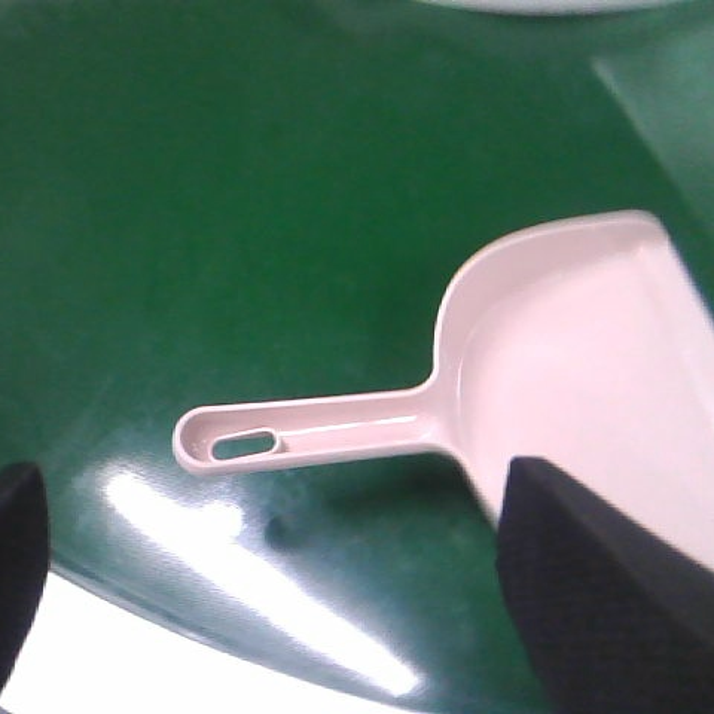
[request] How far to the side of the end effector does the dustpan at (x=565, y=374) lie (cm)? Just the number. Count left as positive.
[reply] -16.5
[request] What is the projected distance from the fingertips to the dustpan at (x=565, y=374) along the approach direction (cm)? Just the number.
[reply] 26.6
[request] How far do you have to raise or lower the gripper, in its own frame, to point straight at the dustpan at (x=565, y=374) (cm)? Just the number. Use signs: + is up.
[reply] -10.4
